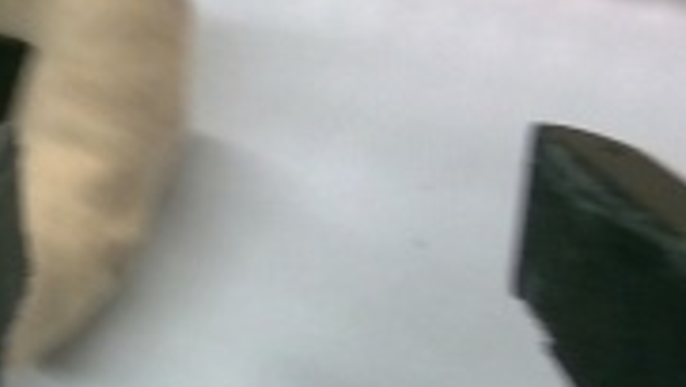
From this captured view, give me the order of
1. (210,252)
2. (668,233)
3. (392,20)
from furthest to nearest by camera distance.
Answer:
(392,20) > (210,252) > (668,233)

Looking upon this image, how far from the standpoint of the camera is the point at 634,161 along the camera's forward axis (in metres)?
0.09

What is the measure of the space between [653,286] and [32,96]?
11.4cm

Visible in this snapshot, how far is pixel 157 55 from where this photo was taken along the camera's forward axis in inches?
6.04

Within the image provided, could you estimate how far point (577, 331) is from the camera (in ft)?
0.30

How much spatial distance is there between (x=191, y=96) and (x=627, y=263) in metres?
0.13

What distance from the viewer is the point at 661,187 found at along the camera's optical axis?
87 millimetres

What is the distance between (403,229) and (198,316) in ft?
0.14

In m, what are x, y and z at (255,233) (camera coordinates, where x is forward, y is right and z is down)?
(0.169, -0.018, 0.008)

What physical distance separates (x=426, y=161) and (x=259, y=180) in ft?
0.12

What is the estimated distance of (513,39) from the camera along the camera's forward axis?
193 mm

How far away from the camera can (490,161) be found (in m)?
0.17

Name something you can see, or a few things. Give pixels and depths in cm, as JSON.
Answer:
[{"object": "sock", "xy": [66, 119], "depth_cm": 14.9}]

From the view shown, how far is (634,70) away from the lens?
18.3 centimetres

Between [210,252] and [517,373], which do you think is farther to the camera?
[210,252]

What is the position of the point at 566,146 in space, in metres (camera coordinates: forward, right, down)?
(0.097, 0.024, -0.005)

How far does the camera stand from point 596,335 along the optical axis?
0.292 ft

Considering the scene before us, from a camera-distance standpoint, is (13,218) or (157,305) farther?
(157,305)
